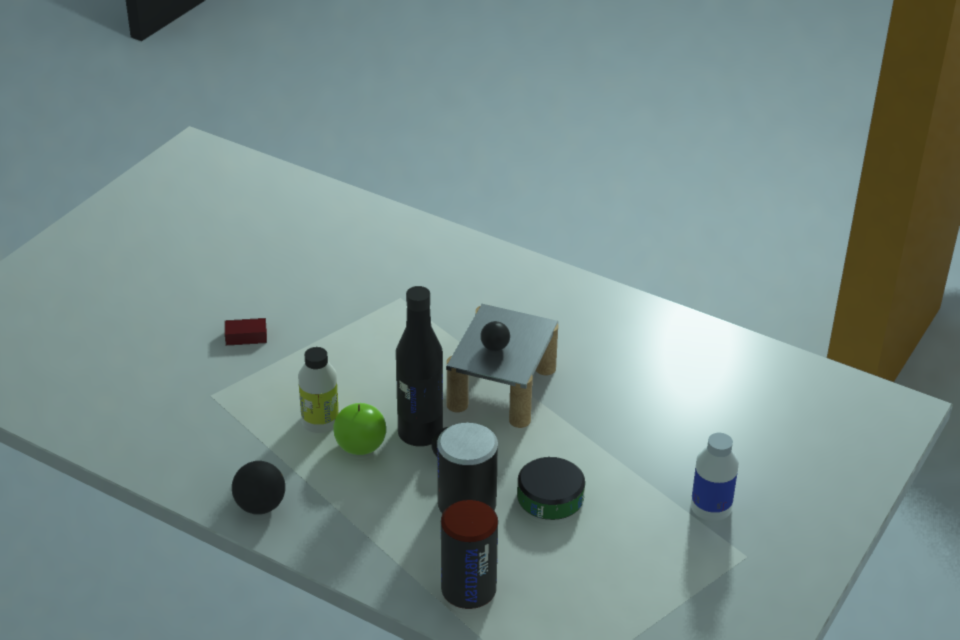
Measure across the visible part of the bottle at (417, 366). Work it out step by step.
Actual span ≈ 5.8 cm
Endpoints: (396, 366), (442, 366)
Span in the image = 442 − 396 = 46 px
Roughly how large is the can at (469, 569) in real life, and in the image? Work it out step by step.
Actual span ≈ 13.2 cm
Endpoints: (469, 500), (469, 608)
Span in the image = 608 − 500 = 108 px
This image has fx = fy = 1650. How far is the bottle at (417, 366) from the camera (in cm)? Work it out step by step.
Depth = focal length × actual span / span in the image = 1650 × 5.8 / 46 = 208.0 cm
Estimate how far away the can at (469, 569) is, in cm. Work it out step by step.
Depth = focal length × actual span / span in the image = 1650 × 13.2 / 108 = 201.7 cm
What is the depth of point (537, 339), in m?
2.212
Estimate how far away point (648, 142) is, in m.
4.140
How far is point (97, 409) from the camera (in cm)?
221.0
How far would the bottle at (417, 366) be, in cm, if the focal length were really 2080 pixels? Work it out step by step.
Depth = focal length × actual span / span in the image = 2080 × 5.8 / 46 = 262.3 cm
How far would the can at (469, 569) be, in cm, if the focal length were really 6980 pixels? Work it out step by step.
Depth = focal length × actual span / span in the image = 6980 × 13.2 / 108 = 853.1 cm
